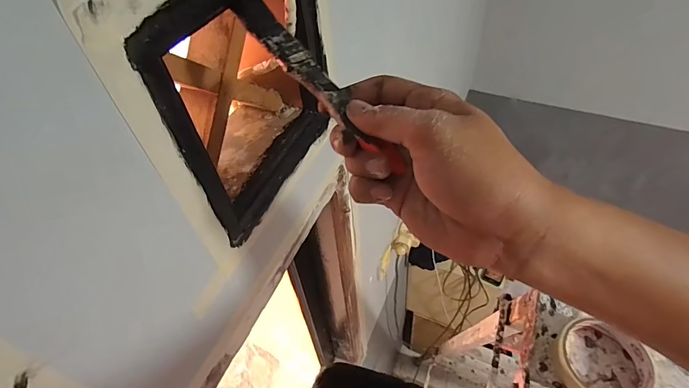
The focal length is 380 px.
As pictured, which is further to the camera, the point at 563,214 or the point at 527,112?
the point at 527,112

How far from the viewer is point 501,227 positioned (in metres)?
0.20

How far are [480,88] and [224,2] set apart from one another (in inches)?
77.15

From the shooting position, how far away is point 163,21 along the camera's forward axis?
0.735 ft

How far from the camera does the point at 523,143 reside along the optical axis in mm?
2202

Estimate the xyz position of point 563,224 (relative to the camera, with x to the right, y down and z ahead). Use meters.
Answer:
(0.110, 0.015, 0.195)

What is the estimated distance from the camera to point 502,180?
0.625 ft

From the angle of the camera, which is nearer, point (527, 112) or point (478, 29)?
point (478, 29)

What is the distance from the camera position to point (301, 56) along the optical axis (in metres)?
0.26

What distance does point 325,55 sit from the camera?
0.42m

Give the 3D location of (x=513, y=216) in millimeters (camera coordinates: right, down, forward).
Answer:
(84, 11, 193)

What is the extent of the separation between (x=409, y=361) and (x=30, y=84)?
2.27m

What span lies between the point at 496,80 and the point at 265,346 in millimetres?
1852

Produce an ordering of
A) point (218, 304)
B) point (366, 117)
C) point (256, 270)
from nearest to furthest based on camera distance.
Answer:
point (366, 117) → point (218, 304) → point (256, 270)

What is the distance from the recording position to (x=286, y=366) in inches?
83.47

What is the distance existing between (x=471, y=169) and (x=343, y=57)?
0.49 metres

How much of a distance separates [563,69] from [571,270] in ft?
6.30

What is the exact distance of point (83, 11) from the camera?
0.575ft

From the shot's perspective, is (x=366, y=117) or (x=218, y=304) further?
(x=218, y=304)

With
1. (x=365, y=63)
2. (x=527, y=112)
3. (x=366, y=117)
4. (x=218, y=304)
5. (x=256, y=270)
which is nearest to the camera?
(x=366, y=117)

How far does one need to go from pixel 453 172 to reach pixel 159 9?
0.618 feet

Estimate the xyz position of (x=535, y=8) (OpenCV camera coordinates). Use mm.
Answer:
(835, -810, 1653)

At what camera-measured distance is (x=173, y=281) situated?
313mm
